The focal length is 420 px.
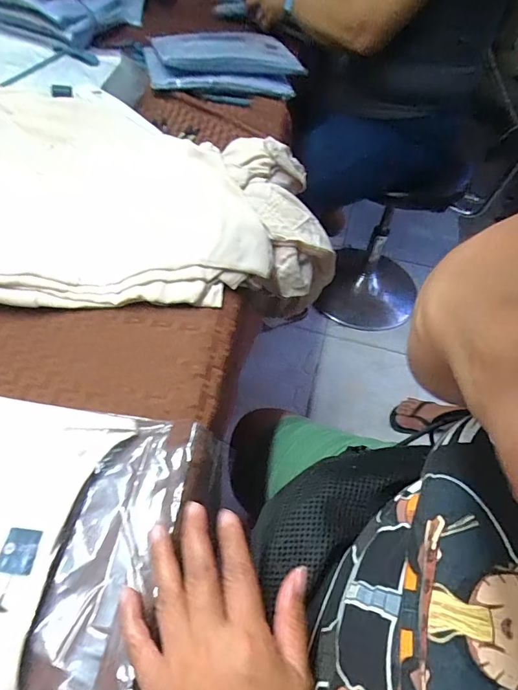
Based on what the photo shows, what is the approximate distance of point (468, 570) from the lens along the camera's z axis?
0.167m

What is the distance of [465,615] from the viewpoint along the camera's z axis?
0.521ft

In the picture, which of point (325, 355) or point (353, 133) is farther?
point (325, 355)

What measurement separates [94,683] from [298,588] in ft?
0.406

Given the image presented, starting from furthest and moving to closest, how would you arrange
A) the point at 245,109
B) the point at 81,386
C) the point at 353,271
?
the point at 353,271, the point at 245,109, the point at 81,386

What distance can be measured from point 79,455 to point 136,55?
0.860 metres

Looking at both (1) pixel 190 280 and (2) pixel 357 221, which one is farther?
(2) pixel 357 221

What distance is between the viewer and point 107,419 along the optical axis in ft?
1.058

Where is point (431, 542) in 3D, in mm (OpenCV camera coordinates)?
(75, 87, 185)

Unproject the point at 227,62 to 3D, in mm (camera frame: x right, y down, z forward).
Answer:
(-58, -525, 786)

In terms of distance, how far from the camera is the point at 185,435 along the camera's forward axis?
0.327 metres

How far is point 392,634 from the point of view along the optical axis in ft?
0.708

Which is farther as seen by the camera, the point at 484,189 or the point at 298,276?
the point at 484,189

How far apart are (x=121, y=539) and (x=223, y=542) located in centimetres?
7.1

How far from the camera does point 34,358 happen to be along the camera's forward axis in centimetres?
36.9

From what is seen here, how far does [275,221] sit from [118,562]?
35.7 cm

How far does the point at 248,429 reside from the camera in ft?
2.188

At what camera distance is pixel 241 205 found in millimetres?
453

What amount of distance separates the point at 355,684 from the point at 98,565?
0.538 ft

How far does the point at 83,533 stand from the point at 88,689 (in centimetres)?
8.3

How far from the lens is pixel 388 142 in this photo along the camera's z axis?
3.262 ft

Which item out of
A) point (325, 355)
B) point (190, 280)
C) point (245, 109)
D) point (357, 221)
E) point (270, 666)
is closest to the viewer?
point (270, 666)

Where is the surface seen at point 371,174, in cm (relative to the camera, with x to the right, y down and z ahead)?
(29.9, -45.1, 111.8)
